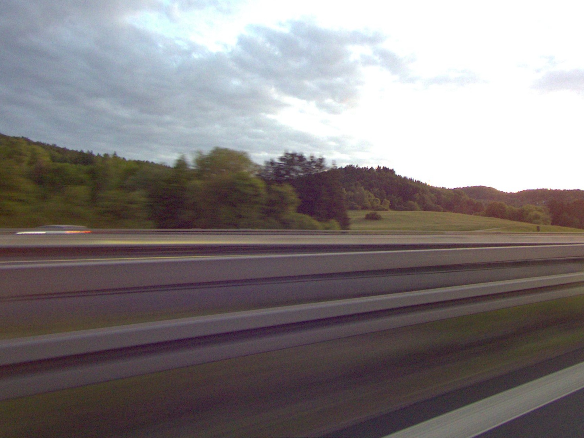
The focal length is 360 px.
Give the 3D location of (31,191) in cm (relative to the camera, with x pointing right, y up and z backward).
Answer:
(-3301, 338, -4684)

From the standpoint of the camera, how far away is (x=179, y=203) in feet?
219

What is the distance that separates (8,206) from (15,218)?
4.96 ft

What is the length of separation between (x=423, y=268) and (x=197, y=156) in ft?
252

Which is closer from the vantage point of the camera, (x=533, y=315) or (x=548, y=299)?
(x=548, y=299)

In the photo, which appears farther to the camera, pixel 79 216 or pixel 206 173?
pixel 206 173

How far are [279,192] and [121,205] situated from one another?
23.6 meters

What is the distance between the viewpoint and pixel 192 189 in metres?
64.7

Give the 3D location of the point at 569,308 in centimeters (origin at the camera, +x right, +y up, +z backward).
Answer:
(559, -173, -705)

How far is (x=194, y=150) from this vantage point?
3073 inches

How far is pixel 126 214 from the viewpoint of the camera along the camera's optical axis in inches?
1942

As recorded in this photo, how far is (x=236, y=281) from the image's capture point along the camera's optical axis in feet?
9.75

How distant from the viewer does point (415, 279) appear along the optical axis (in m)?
10.1

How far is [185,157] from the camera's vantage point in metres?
79.2

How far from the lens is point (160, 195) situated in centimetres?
6716

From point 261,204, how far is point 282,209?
12.3 ft

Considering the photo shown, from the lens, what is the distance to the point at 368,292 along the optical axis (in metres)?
8.03

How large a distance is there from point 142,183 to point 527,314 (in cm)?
7329

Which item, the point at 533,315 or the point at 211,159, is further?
the point at 211,159

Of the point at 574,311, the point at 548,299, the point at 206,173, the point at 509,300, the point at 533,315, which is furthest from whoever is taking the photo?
the point at 206,173

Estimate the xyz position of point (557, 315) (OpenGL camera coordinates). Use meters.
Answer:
(4.53, -1.58, -5.97)

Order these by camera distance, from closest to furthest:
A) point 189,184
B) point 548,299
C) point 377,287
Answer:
point 548,299
point 377,287
point 189,184

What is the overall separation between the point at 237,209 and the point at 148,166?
27001mm
